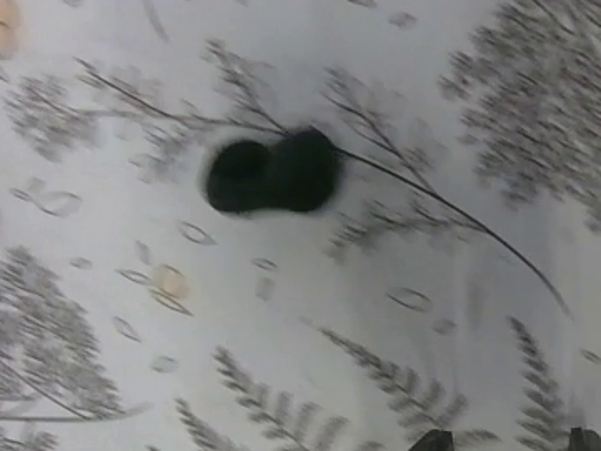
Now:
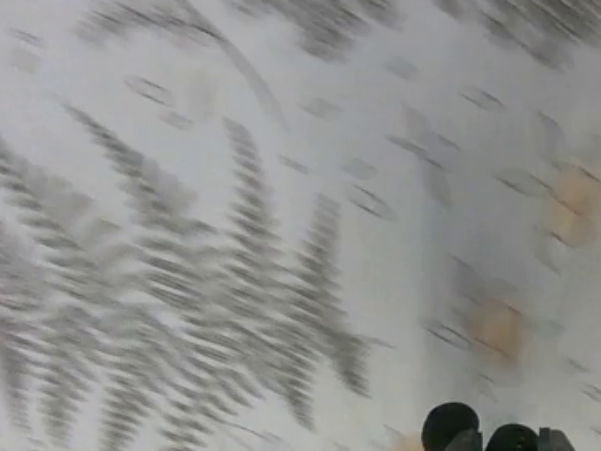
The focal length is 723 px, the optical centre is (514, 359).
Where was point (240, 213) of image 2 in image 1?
[530, 416]
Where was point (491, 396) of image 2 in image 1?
out of view
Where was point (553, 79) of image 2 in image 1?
out of view
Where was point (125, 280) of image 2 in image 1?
out of view
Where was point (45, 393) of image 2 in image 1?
out of view
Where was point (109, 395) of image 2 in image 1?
out of view
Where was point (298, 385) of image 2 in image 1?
out of view
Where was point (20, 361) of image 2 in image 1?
out of view
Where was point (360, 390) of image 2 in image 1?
out of view
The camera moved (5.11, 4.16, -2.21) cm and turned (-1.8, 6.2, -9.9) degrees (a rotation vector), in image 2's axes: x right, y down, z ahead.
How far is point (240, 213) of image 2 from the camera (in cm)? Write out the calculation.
In image 1: (530, 416)
Lens distortion: small
With the camera's turn undone = (530, 416) rotated by (1.8, -6.2, 9.9) degrees = (444, 389)
Disparity in x = 444 - 240 = 204 px
Pixels from centre = 444 - 514 = -70 px
Depth = (focal length * move right - pixels from centre * move ahead) / disparity = (723 * 5.11 - (-70) * (-2.21)) / 204 = (3694.53 - 154.7) / 204 = 3539.83 / 204 = 17.4 cm
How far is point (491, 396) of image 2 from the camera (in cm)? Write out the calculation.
In image 1: out of view, so can't triangulate
Depth: about 17.7 cm
